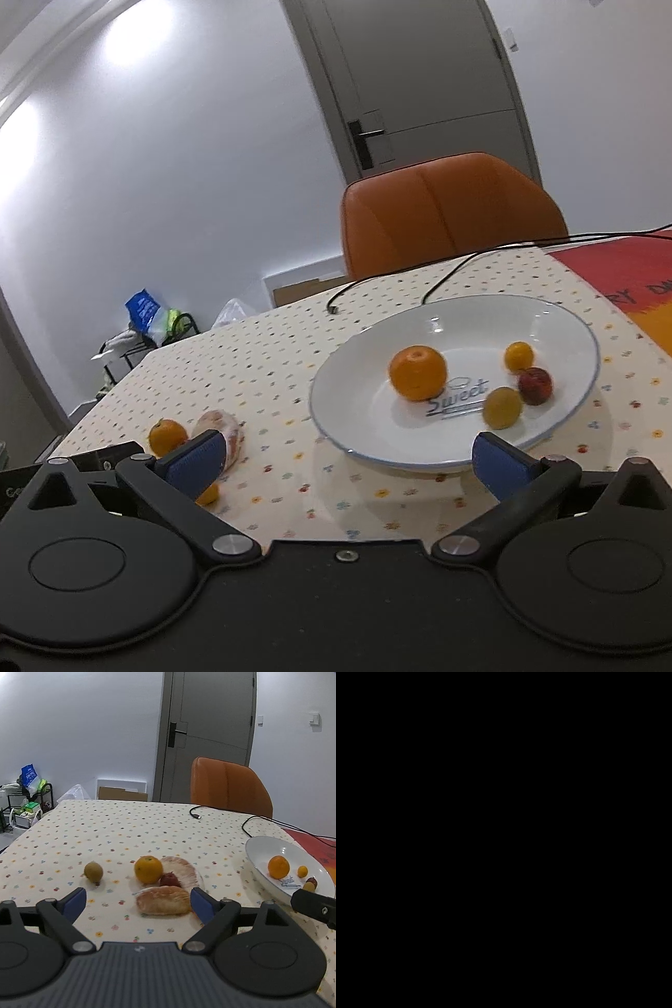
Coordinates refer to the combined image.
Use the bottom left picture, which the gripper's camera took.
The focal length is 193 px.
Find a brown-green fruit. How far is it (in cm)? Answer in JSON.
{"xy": [93, 870], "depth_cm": 24.5}
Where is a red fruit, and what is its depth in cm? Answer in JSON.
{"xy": [169, 879], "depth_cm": 24.6}
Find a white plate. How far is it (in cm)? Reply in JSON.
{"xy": [260, 853], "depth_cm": 31.8}
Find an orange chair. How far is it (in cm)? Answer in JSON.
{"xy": [229, 791], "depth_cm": 72.3}
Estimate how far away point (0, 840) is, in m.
1.63
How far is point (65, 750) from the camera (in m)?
1.54
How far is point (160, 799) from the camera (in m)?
1.76
